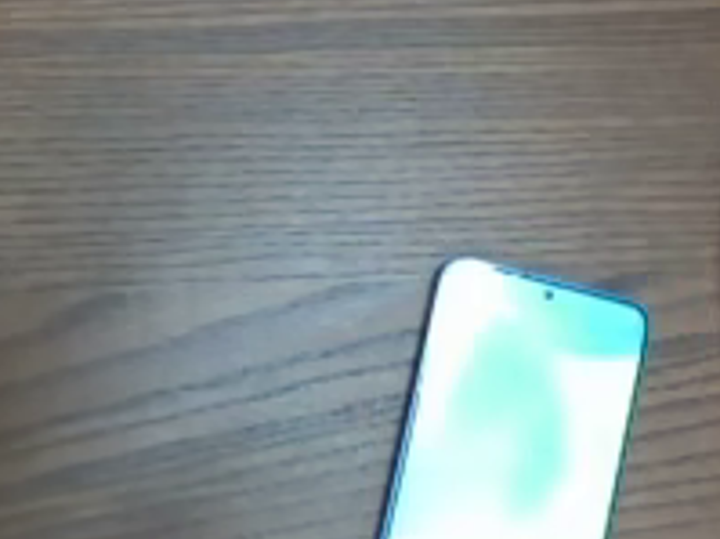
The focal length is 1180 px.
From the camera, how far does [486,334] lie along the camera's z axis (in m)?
0.40

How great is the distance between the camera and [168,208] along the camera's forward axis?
39.7 cm

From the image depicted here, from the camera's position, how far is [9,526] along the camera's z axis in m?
0.37

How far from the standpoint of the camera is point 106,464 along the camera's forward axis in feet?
1.25

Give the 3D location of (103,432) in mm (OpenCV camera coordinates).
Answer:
(-86, 54, 384)

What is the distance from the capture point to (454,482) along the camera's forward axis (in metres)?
0.40

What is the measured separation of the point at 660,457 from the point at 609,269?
68 mm

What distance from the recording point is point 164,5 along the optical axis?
0.41m

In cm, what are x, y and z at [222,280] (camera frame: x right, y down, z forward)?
(-4.7, 0.4, 39.8)

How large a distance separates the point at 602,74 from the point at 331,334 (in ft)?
0.45

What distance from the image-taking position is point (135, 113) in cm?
39.9

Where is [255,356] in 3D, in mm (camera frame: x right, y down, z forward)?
(-36, 29, 397)

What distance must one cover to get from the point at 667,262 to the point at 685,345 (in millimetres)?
30

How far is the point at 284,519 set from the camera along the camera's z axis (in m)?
0.39

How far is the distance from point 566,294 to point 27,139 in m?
0.19

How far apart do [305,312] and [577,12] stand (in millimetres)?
148

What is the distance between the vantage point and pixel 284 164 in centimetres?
40.7
